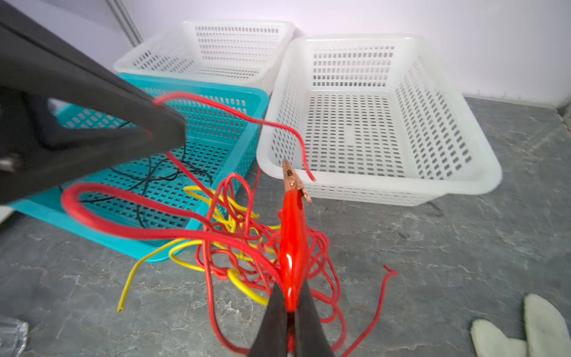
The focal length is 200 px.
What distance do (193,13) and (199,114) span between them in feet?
1.28

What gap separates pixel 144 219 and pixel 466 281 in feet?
1.49

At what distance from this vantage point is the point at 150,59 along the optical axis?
488 millimetres

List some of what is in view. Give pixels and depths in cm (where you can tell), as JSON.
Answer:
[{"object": "clip", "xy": [293, 235], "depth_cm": 7.9}, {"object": "yellow cable", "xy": [247, 291]}, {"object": "black cable", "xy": [151, 178]}]

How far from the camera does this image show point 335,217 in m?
0.30

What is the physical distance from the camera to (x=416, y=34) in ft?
1.41

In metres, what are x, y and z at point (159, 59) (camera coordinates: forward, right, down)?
(0.510, -0.330, -0.267)

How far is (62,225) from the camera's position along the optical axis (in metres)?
0.21

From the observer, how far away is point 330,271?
25.9cm

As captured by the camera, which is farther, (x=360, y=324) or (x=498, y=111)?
(x=498, y=111)

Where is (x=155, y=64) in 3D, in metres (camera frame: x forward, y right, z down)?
(0.501, -0.334, -0.251)

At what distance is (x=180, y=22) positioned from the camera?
55.6 centimetres

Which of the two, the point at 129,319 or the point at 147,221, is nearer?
the point at 129,319

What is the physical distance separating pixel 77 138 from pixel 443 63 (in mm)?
611

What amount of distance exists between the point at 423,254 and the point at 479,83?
1.407 ft

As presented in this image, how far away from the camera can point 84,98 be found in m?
0.08

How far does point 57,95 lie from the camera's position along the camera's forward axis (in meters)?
0.07

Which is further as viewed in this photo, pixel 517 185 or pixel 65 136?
pixel 517 185
